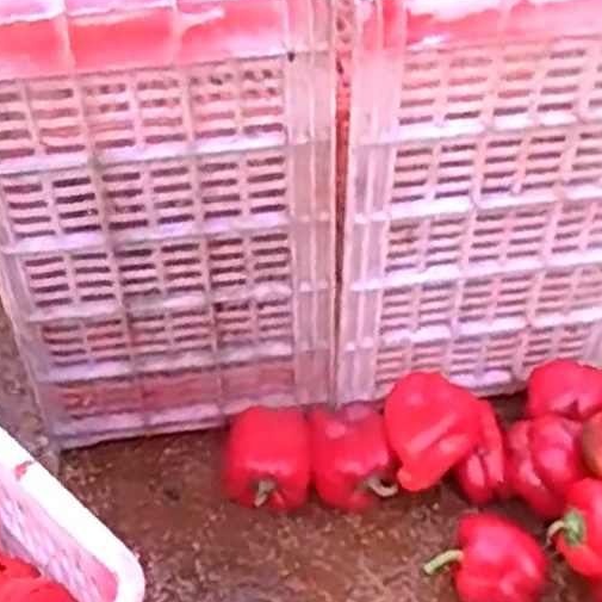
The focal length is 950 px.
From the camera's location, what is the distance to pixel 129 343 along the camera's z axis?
891mm

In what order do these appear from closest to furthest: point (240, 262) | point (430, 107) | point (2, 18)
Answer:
point (2, 18), point (430, 107), point (240, 262)

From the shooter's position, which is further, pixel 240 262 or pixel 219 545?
pixel 219 545

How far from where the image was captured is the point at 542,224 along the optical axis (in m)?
0.851

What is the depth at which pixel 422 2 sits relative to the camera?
668 millimetres

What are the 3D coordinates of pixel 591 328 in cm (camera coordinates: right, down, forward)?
(29.6, 2.8, 97.1)

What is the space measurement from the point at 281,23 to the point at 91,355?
38.3 centimetres

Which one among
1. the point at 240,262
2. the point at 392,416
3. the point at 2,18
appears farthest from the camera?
the point at 392,416

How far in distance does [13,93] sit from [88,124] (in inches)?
2.35

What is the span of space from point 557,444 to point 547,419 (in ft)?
0.107

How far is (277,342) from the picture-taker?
0.928 metres

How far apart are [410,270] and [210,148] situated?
0.754ft

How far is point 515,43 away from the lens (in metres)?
0.702

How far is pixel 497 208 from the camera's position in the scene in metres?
0.827

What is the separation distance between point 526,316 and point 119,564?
1.633ft

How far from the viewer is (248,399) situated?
3.251 ft

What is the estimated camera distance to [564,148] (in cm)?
79.0

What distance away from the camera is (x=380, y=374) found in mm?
965

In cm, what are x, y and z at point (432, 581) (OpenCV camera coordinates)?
(12.1, 25.7, 89.2)

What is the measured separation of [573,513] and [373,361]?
0.241m

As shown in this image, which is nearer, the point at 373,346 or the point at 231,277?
the point at 231,277

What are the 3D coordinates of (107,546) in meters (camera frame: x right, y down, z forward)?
(-0.122, 0.154, 0.608)
